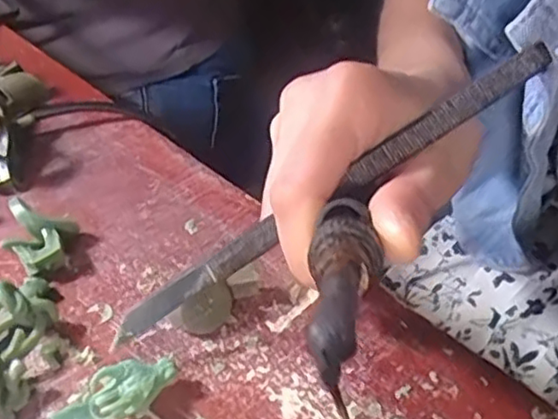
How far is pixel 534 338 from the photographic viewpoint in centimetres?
36.4

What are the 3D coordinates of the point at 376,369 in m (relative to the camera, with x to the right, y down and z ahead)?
(0.031, 0.051, 0.211)

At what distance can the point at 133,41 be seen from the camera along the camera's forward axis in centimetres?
61.0

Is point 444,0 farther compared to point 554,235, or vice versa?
point 554,235

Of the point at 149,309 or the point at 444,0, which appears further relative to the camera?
the point at 444,0

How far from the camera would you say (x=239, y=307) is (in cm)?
23.1

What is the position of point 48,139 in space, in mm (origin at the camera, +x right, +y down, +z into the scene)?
(-113, -34, 321)

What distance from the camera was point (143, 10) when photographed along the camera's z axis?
1.951ft

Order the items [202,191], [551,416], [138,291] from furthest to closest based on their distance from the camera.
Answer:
[202,191] > [138,291] > [551,416]

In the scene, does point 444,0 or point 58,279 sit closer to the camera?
point 58,279

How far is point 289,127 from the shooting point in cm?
22.0

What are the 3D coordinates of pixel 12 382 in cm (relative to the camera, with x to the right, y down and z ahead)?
(-8.4, 5.4, 20.4)

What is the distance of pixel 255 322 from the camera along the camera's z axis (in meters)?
0.228

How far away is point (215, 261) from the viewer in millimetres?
210

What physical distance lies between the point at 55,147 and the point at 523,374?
275 millimetres

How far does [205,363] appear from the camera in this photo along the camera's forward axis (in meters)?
0.216

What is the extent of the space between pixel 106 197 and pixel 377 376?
14.2 centimetres

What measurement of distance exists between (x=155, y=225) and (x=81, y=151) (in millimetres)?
68

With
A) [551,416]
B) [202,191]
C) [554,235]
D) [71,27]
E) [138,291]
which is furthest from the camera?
[71,27]

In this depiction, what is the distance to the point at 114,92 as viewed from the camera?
0.624 meters

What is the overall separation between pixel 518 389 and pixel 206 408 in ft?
0.310

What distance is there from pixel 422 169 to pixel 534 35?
0.060m

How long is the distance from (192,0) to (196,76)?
0.245 feet
